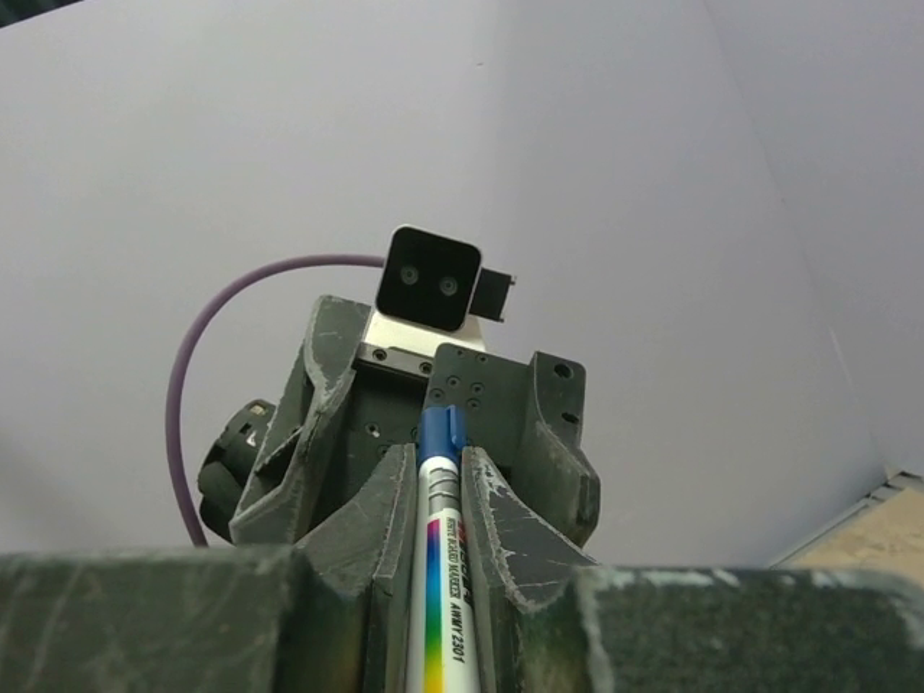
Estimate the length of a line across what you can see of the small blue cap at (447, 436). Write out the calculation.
Physical size: about 1.1 cm
Edge pixels: (419, 436), (465, 436)
Size in the image = 465 - 419 = 46 px
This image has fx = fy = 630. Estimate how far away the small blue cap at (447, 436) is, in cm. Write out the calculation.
Depth = focal length * physical size / size in the image = 630 * 1.1 / 46 = 15.1 cm
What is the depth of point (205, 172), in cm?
65.7
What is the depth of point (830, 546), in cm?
75.0
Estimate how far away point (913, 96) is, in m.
0.59
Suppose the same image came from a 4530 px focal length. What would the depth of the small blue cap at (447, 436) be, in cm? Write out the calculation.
Depth = focal length * physical size / size in the image = 4530 * 1.1 / 46 = 108.3 cm
